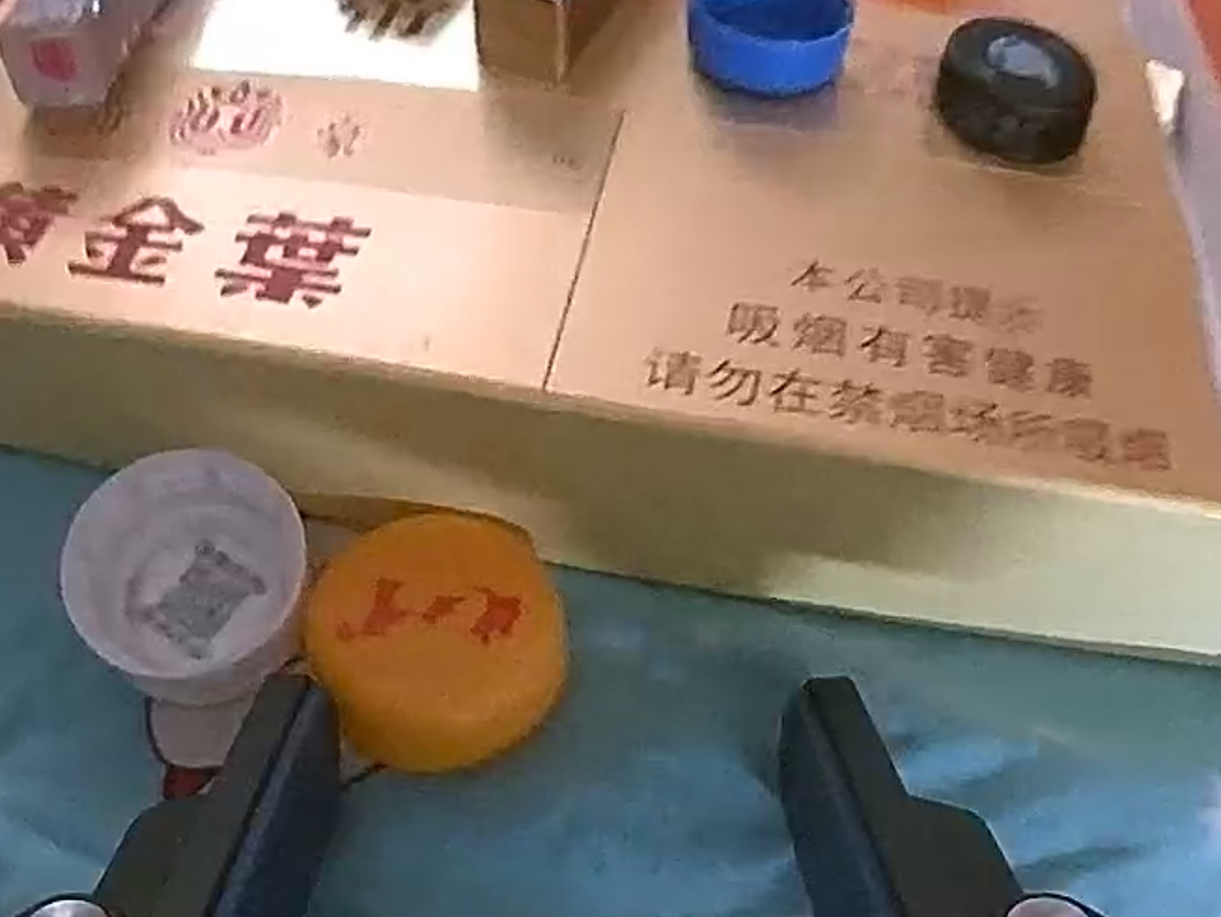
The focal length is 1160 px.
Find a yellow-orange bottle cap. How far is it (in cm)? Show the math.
Location: (439, 639)
Edge pixels: (382, 527), (494, 753)
Apparent size = √((494 − 382)² + (753 − 527)²) = 252 px
Real size ≈ 2.9 cm
Depth = focal length × real size / apparent size = 1160 × 2.9 / 252 = 13.3 cm
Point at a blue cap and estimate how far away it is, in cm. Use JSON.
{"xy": [760, 15], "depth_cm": 20.6}
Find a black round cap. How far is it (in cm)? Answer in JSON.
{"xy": [1010, 90], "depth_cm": 18.5}
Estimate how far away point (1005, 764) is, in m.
0.123
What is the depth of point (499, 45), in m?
0.201
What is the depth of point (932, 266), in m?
0.175
